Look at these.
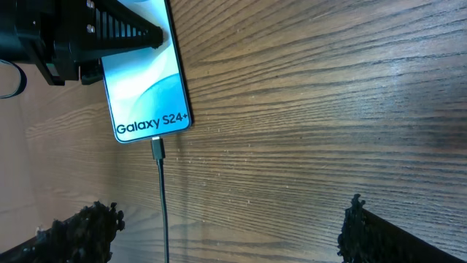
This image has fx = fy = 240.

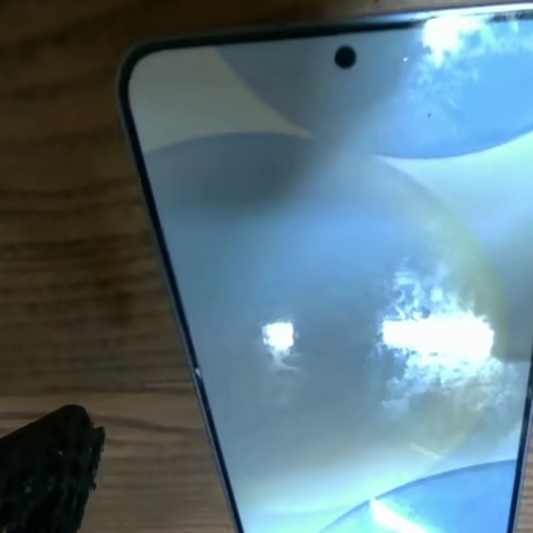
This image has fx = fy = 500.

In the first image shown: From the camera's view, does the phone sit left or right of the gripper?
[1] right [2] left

[2] left

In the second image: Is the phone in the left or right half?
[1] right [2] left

[1] right

